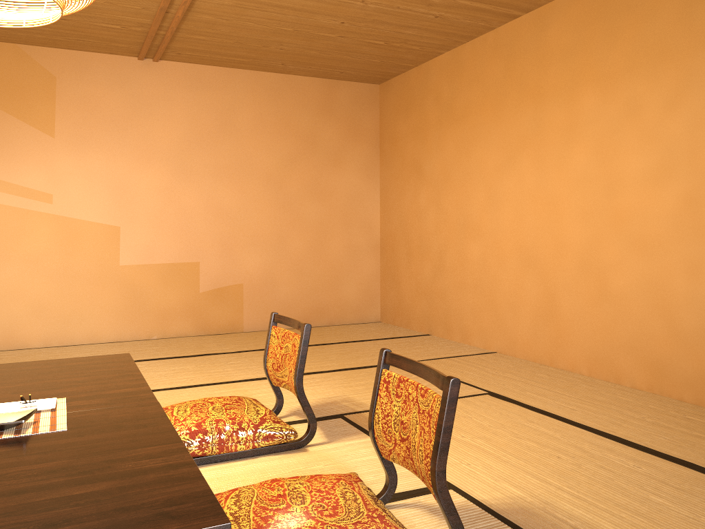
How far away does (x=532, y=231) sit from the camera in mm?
4395

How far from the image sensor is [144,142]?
214 inches

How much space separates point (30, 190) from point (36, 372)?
9.94 ft

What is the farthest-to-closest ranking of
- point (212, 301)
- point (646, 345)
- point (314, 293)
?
1. point (314, 293)
2. point (212, 301)
3. point (646, 345)

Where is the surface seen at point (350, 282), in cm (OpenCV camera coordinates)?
(-3, 6, 637)

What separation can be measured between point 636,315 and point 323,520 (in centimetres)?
268

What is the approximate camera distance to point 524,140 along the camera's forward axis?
4.44m

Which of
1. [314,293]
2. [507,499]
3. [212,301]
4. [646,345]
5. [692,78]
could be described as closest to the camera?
[507,499]

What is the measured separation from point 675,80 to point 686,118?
232 mm

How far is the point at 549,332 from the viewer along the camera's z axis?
4279 millimetres

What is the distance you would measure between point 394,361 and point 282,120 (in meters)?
4.45

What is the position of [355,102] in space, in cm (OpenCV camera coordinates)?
(3, -179, 629)

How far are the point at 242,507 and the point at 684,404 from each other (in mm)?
2624

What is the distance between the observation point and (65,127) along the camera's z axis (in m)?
5.15

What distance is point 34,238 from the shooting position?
510cm

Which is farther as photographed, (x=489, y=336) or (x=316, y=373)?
(x=489, y=336)

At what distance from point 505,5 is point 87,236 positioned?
3.83 m

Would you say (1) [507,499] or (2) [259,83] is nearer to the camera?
(1) [507,499]

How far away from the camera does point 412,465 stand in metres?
1.84

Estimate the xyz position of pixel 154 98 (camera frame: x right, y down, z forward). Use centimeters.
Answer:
(-176, -159, 544)

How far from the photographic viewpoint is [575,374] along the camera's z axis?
403 cm

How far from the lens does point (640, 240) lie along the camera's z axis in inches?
141

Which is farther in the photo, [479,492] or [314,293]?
[314,293]
